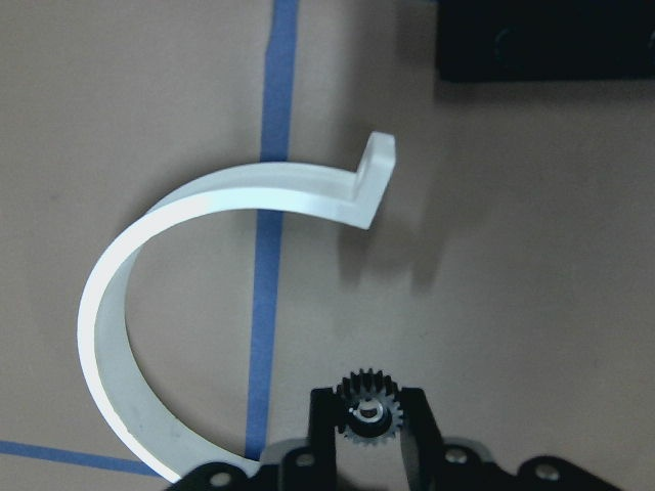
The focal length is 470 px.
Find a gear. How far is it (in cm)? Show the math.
Pixel: (374, 413)
Opposite edges: (368, 370), (372, 443)
Span in the image = sqrt((372 - 368)^2 + (443 - 370)^2) = 73 px
Actual span ≈ 2.2 cm
Depth = focal length * actual span / span in the image = 470 * 2.2 / 73 = 14.2 cm
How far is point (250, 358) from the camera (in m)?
0.213
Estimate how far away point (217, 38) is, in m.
0.156
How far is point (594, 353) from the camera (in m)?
0.199
